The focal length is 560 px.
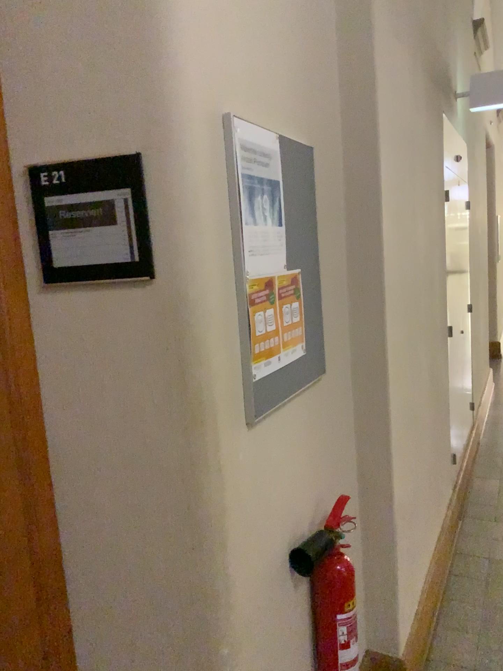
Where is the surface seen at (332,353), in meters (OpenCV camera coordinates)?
(0.24, 0.08, 1.63)

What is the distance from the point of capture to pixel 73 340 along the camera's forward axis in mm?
1017

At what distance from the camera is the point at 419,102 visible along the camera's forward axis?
2.37 m

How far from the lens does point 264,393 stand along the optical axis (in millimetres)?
1169

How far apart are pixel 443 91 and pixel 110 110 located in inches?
96.4

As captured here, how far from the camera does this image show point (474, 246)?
349cm

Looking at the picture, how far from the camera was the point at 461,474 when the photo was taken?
11.2 feet

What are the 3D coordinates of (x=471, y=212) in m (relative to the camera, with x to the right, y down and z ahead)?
(1.42, -0.74, 3.56)

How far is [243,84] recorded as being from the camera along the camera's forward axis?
3.70 ft

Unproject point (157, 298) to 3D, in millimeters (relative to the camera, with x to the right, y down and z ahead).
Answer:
(-162, -51, 966)

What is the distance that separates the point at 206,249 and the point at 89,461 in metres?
0.46

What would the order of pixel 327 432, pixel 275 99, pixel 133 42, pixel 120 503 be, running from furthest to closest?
pixel 327 432
pixel 275 99
pixel 120 503
pixel 133 42

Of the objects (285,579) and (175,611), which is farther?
(285,579)

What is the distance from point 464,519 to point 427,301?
1488mm

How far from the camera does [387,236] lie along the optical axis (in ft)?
6.02

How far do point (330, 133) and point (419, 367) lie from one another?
1002 mm

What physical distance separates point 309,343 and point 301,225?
0.29m

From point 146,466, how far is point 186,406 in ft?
0.47

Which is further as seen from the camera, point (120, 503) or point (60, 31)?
point (120, 503)

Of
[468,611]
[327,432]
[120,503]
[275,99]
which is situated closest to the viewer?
[120,503]

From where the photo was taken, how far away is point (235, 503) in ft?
3.55

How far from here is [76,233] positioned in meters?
0.97

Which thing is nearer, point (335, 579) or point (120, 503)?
point (120, 503)
